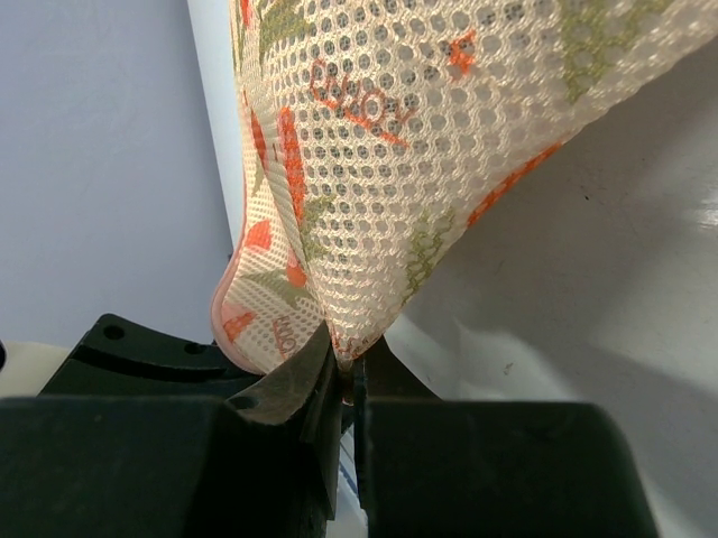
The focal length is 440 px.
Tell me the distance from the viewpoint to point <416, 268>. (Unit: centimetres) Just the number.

9.5

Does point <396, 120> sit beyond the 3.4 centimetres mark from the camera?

Yes.

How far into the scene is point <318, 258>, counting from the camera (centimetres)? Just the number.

10.3

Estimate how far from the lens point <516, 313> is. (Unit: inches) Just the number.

5.4

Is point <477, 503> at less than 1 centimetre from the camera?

No.

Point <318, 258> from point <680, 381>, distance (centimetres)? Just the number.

8.5

